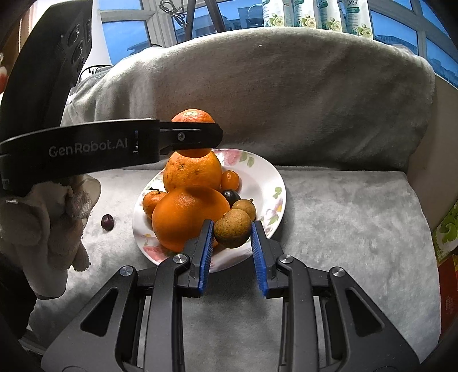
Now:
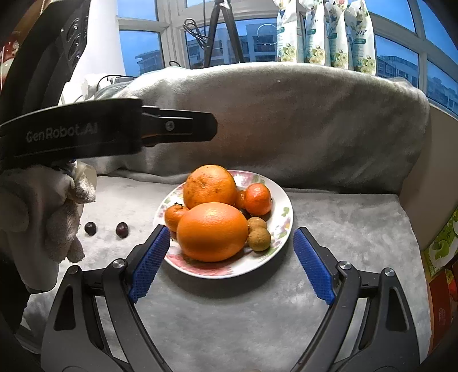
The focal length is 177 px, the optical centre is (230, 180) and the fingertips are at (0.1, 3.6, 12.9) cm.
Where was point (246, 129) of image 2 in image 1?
[228, 102]
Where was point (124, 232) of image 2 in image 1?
[110, 224]
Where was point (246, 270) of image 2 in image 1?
[231, 263]
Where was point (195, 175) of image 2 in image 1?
[173, 157]
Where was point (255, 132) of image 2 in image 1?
[239, 105]
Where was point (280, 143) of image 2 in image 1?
[268, 115]
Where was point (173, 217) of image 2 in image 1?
[149, 204]
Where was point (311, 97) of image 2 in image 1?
[299, 61]
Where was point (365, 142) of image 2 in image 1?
[366, 110]
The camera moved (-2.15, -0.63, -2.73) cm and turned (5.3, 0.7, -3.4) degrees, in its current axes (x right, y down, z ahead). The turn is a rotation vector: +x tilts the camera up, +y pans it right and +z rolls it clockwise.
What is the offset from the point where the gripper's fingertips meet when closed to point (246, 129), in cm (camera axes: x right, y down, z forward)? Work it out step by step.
Match in image 1: (228, 102)
Lens distortion: small
With the camera's turn undone = (228, 102) rotated by (-5.3, -0.7, 3.4) degrees = (230, 121)
Disparity in x = 230 - 246 = -16 px
Pixels from centre = 230 - 230 = 0 px
Depth = (focal length * move right - pixels from centre * move ahead) / disparity = (177 * (-2.15) - 0 * (-2.73)) / (-16) = (-380.55 - 0) / (-16) = -380.55 / (-16) = 23.8 cm
Right of the camera ≈ 2.2 cm
Down from the camera ≈ -7.1 cm
From the fingertips = (right, down, depth) - fingertips = (2.2, -7.1, 23.8) - (0.1, 3.6, 12.9) = (2.1, -10.7, 10.9) cm
Is that point where the fingertips would close? no
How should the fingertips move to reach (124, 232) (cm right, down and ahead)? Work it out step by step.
Match in image 1: (110, 224)
Lens distortion: too large to triangulate
Depth by eye ≈ 22.6 cm
Right of the camera ≈ -16.1 cm
Down from the camera ≈ 7.9 cm
From the fingertips = (right, down, depth) - fingertips = (-16.1, 7.9, 22.6) - (0.1, 3.6, 12.9) = (-16.2, 4.3, 9.7) cm
Is that point where the fingertips would close? no
